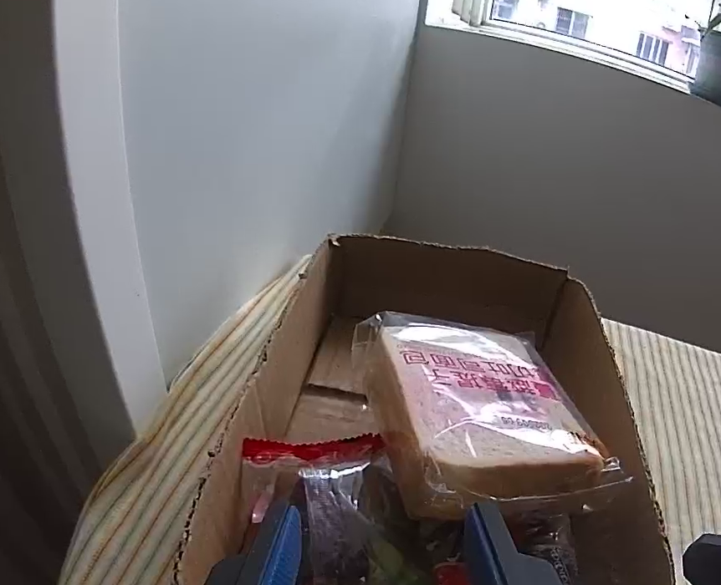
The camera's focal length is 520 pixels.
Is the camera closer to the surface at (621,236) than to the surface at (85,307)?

nope

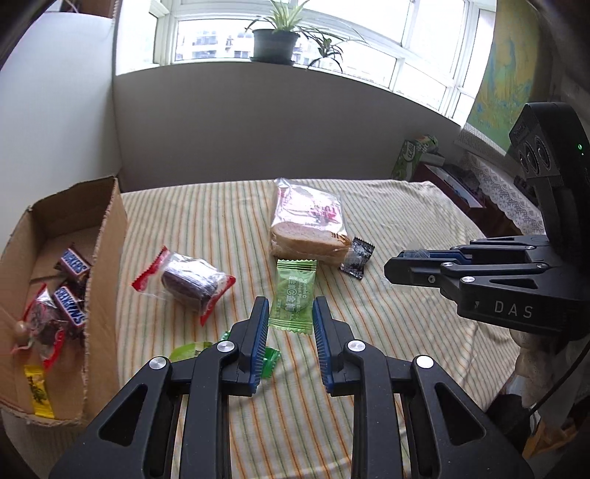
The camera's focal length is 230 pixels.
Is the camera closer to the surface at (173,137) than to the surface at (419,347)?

nope

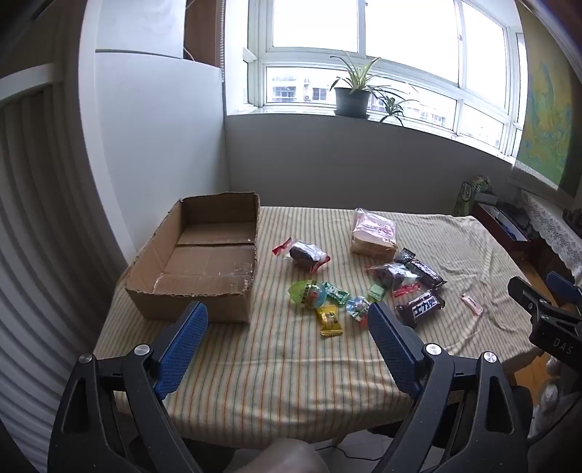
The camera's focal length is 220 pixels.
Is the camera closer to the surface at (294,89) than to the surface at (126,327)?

nope

